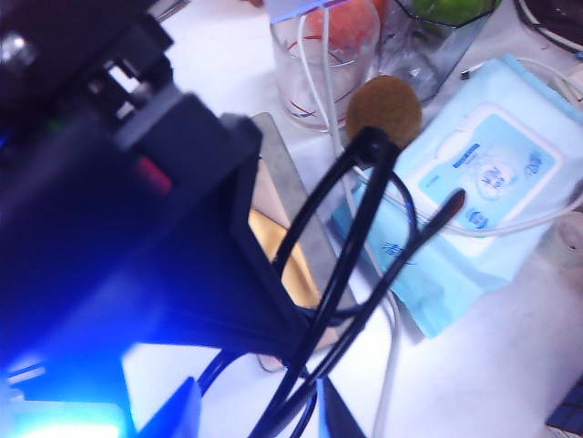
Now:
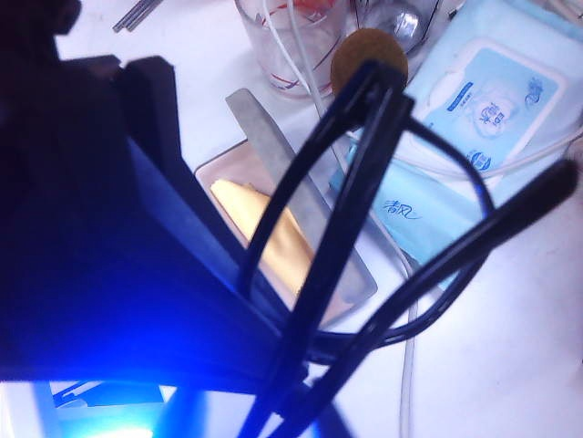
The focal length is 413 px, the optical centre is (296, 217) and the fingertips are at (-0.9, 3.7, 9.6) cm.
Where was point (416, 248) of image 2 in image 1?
[407, 293]
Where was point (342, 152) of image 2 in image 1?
[350, 186]
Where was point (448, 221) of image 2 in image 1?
[442, 271]
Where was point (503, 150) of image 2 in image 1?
[500, 213]
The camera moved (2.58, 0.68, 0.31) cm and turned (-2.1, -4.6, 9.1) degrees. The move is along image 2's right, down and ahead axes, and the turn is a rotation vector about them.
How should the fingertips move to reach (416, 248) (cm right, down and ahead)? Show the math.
Match in image 1: (407, 293)
Lens distortion: small
Without the rotation = (407, 293) rotated by (2.1, 4.6, -9.1) degrees = (452, 258)
Shift in x = 452 - 416 = 36 px
Pixels from centre = 452 - 296 = 156 px
Depth = (focal length · move right - pixels from centre · move ahead) / shift = (413 · 2.58 - 156 · 0.31) / 36 = (1065.54 - 48.36) / 36 = 1017.18 / 36 = 28.3 cm
Right of the camera = (x - centre x) · depth / focal length = (416 - 296) · 28.3 / 413 = 8.2 cm
Down from the camera = (y - centre y) · depth / focal length = (248 - 217) · 28.3 / 413 = 2.1 cm
From the fingertips = (right, down, depth) - fingertips = (8.2, 2.1, 28.3) - (-0.9, 3.7, 9.6) = (9.1, -1.6, 18.7) cm
If I closed now, would that point be between the fingertips? no
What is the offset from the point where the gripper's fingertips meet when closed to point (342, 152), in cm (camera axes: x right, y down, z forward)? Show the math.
Match in image 1: (350, 186)
Lens distortion: small
Without the rotation = (350, 186) rotated by (2.1, 4.6, -9.1) degrees = (377, 159)
Shift in x = 377 - 342 = 35 px
Pixels from centre = 377 - 296 = 81 px
Depth = (focal length · move right - pixels from centre · move ahead) / shift = (413 · 2.58 - 81 · 0.31) / 35 = (1065.54 - 25.11) / 35 = 1040.43 / 35 = 29.7 cm
Right of the camera = (x - centre x) · depth / focal length = (342 - 296) · 29.7 / 413 = 3.3 cm
Down from the camera = (y - centre y) · depth / focal length = (152 - 217) · 29.7 / 413 = -4.7 cm
From the fingertips = (right, down, depth) - fingertips = (3.3, -4.7, 29.7) - (-0.9, 3.7, 9.6) = (4.2, -8.4, 20.1) cm
If I closed now, would that point be between the fingertips? no
